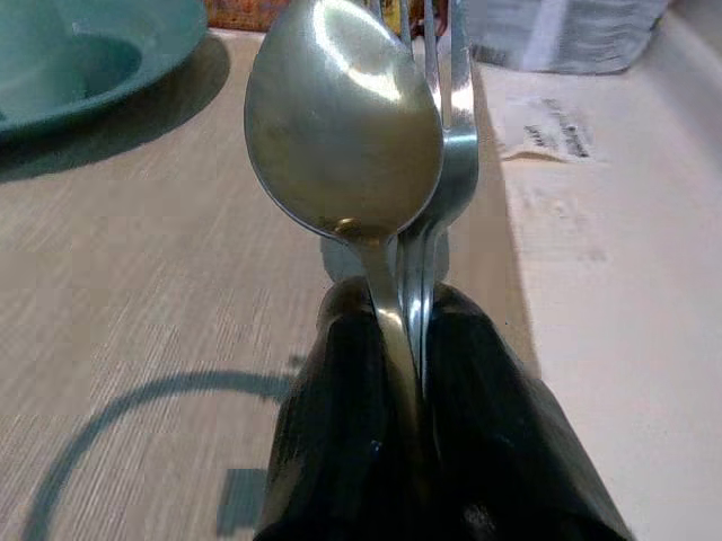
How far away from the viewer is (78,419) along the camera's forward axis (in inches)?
5.04

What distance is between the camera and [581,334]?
16.2cm

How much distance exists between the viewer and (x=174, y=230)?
181 millimetres

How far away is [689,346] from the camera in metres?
0.162

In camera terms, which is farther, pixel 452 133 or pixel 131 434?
pixel 131 434

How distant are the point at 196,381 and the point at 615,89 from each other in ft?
0.976

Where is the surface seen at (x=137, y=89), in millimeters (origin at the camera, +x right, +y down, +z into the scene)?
(-103, -80, 209)

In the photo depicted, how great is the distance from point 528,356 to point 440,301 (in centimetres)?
8.7

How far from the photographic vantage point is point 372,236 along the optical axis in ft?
0.312

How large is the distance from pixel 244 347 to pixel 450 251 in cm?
8.9

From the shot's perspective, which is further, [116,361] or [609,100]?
[609,100]

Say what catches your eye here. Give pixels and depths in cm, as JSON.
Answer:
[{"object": "metal spoon", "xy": [344, 124], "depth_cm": 10.0}, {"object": "fork", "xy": [457, 124], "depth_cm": 10.1}]

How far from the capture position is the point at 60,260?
0.547ft

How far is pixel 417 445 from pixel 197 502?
77 millimetres

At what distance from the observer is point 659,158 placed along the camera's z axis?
243 mm

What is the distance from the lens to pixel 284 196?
100 millimetres

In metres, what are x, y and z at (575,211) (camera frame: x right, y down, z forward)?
(0.098, -0.024, 0.209)
